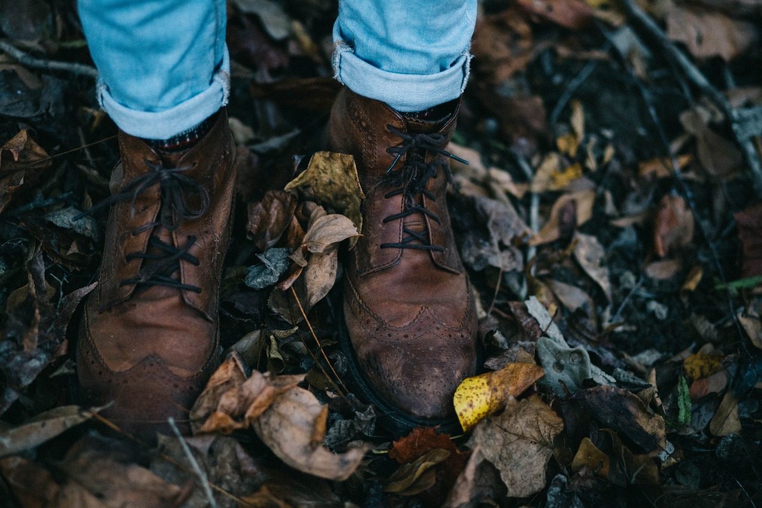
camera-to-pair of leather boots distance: 57 cm
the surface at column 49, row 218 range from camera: 61 cm
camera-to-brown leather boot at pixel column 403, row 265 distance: 62 cm
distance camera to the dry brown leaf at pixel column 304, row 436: 52 cm
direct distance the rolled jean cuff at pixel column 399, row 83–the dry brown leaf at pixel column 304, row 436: 28 cm
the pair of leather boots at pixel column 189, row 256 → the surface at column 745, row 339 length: 53 cm
